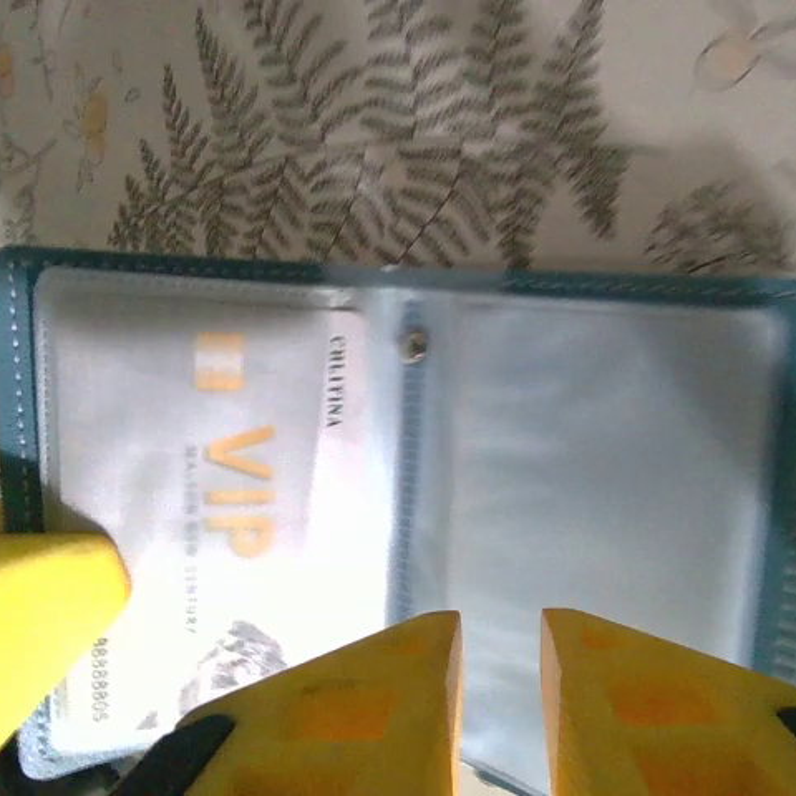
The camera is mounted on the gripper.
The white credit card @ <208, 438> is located 6.9 centimeters from the end effector's fingertips.
